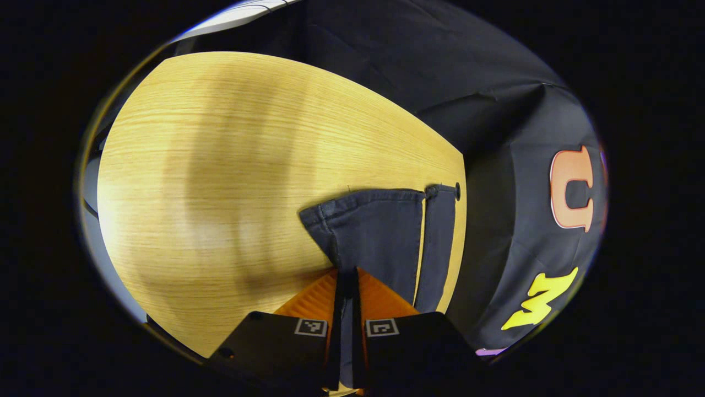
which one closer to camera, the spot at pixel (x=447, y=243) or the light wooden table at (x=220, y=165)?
The light wooden table at (x=220, y=165)
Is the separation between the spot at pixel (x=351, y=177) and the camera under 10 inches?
Yes
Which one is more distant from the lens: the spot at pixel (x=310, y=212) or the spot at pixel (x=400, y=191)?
The spot at pixel (x=400, y=191)
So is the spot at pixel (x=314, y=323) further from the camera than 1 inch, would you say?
Yes
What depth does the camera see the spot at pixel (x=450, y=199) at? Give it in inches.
Roughly 12.5 inches
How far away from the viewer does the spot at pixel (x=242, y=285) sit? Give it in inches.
Roughly 3.6 inches
